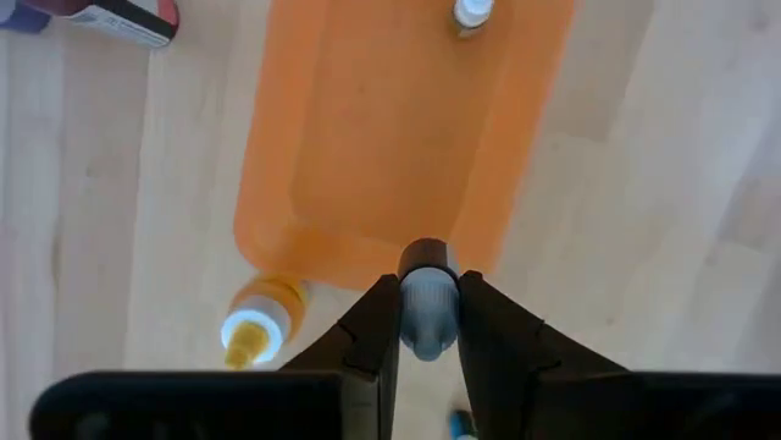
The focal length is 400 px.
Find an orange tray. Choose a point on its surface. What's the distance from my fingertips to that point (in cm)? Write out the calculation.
Where the fingertips would meet: pixel (430, 293), depth ~ 11.0 cm
Orange tray: pixel (403, 135), depth ~ 23.9 cm
Forward = object depth - fingertip depth = 23.9 - 11.0 = 12.9 cm
Right of the fingertips ~ -0.4 cm
Down from the fingertips ~ -7.3 cm
Distance = sqrt(forward**2 + right**2 + down**2) = sqrt(12.9**2 + (-0.4)**2 + (-7.3)**2) = 14.8 cm
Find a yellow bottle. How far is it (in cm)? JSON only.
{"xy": [254, 329], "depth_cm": 16.5}
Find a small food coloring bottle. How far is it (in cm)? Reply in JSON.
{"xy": [426, 311], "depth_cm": 9.2}
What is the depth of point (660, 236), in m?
0.253
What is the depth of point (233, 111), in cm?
23.8
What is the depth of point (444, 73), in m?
0.230
